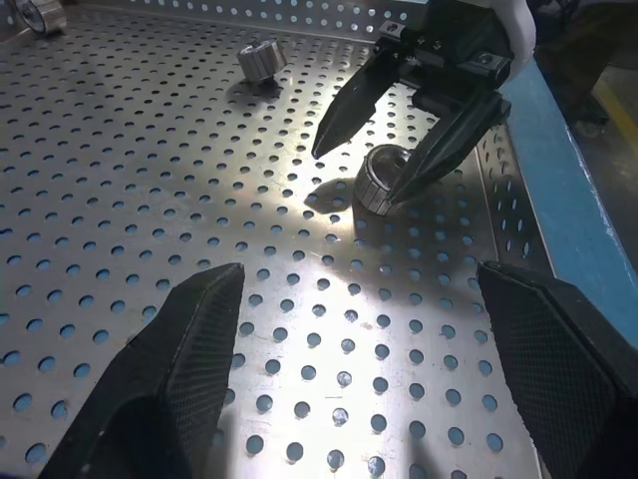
Less than 100 mm from the camera: is that where the point at [499, 105] is? No
I'd like the distance from the camera to the point at [469, 197]. Approximately 238 mm
Estimate the real-world distance between the point at [429, 50] and the point at [430, 402]. Approximately 171 mm
Does the point at [429, 50] or the point at [530, 348] sit farther from the camera? The point at [429, 50]
